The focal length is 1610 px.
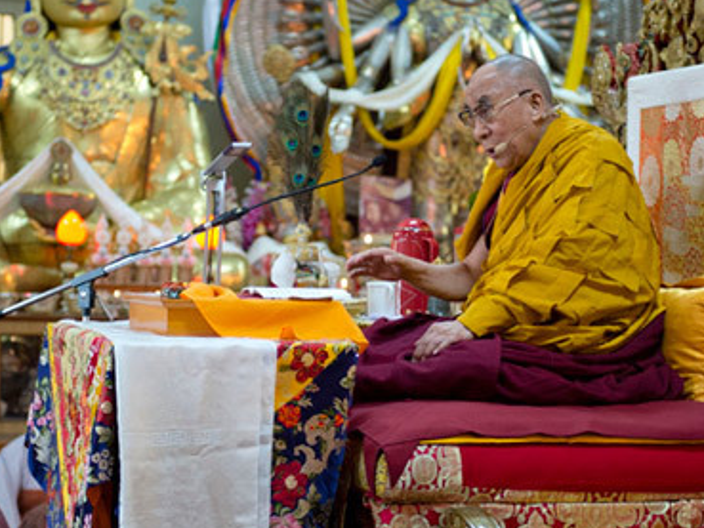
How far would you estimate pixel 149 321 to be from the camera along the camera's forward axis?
354cm

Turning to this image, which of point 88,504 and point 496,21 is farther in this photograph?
point 496,21

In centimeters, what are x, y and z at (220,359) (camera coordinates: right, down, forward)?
(-25, 18, 303)

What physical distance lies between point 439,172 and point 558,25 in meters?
1.43

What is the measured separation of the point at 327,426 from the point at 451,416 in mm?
299

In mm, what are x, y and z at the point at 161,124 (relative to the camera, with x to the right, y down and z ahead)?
(-1088, -795, 9178)

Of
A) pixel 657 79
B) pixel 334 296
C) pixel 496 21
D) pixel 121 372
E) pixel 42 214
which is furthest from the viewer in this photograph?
pixel 496 21

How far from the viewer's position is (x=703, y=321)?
12.6 ft

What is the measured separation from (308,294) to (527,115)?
0.88 m

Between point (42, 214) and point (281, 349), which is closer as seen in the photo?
point (281, 349)

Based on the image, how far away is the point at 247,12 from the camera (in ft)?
31.8

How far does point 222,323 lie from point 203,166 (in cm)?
586

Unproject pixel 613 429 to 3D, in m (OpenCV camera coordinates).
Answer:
(0.55, 0.35, 3.39)

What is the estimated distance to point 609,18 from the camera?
1033 cm

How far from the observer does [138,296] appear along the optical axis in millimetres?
3750

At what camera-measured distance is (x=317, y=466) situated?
3.18 meters

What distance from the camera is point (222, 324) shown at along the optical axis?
328 centimetres

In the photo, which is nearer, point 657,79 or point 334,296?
point 334,296

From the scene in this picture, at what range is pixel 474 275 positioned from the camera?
4.21 metres

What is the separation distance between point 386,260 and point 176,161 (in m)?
5.31

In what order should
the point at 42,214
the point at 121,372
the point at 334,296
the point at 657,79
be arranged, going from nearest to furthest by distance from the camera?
the point at 121,372, the point at 334,296, the point at 657,79, the point at 42,214

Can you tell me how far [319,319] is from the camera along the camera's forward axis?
3347 mm

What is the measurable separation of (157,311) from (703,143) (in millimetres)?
1563
